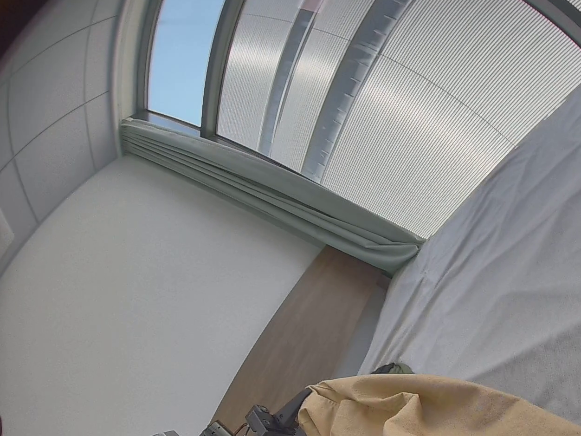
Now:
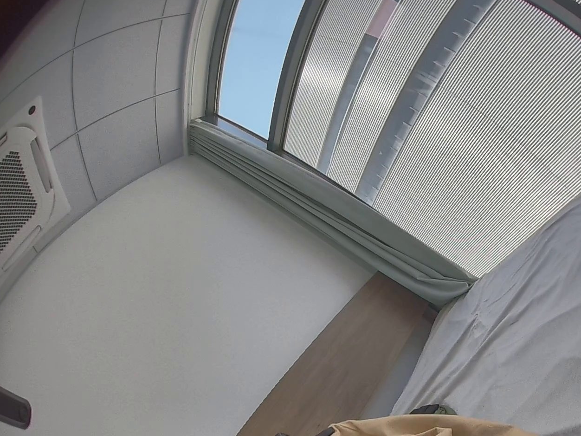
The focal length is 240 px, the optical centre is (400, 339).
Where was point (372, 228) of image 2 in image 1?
[315, 201]
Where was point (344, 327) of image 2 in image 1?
[297, 305]
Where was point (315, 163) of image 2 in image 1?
[256, 145]
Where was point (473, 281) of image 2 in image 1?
[421, 243]
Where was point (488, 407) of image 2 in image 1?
[438, 356]
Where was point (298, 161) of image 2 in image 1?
[235, 145]
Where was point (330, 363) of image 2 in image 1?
[288, 343]
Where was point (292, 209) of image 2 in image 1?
[232, 194]
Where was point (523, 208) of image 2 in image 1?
[464, 164]
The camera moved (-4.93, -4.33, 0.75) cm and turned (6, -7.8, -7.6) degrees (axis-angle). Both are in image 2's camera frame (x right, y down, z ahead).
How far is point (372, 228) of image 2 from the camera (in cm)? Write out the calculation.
In image 1: (315, 201)
Lens distortion: too large to triangulate
Depth ≈ 126.6 cm
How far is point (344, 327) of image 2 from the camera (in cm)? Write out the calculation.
In image 1: (297, 305)
Lens distortion: small
Corrected for the turn = (297, 305) rotated by (-6, 7.8, 7.6) degrees = (338, 321)
Shift in x = 338 - 344 = -6 px, too small to triangulate
Depth ≈ 122.9 cm
